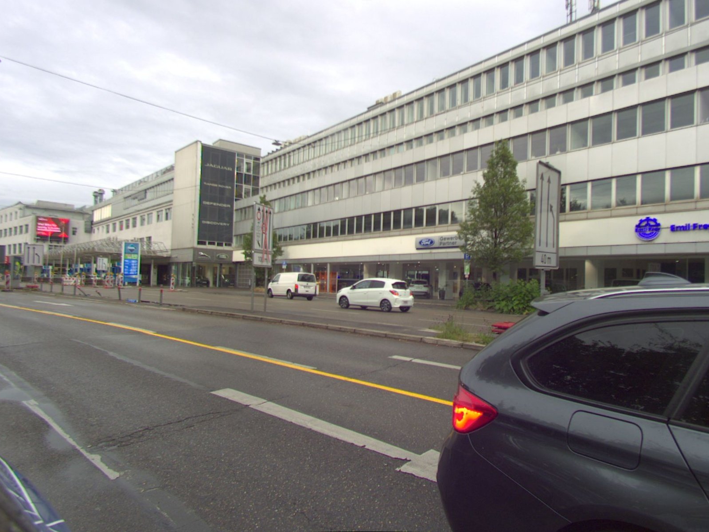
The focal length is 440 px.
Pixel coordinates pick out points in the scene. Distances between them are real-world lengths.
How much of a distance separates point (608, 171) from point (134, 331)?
76.9 ft

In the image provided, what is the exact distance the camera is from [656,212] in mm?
21320

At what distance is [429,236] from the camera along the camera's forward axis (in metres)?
33.2

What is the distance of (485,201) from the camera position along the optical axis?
82.1 ft

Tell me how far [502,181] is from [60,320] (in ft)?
69.7

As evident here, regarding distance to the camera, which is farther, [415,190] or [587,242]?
[415,190]

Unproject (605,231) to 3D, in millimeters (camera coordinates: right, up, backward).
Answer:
(13415, 1817, -23222)

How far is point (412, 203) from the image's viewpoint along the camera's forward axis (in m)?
34.7

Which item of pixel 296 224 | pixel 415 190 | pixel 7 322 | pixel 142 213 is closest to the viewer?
pixel 7 322

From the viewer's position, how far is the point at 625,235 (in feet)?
73.5

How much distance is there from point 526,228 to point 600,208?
655 cm

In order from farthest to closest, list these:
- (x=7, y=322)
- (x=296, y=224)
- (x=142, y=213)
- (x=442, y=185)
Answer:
1. (x=142, y=213)
2. (x=296, y=224)
3. (x=442, y=185)
4. (x=7, y=322)

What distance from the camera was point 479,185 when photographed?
25917 millimetres

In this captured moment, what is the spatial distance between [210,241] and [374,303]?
45.9 metres

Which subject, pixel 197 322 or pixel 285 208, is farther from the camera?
pixel 285 208

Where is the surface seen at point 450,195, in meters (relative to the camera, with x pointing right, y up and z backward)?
(6.93, 4.95, -31.68)

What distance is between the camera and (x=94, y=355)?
317 inches

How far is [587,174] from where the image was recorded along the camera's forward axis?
79.0 ft

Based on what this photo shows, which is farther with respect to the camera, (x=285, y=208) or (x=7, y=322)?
(x=285, y=208)

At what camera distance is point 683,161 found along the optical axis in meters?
20.5

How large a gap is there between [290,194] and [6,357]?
4335 cm

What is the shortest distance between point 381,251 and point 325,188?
11185mm

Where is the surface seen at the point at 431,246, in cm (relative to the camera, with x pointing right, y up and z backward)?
(573, 143, -3267)
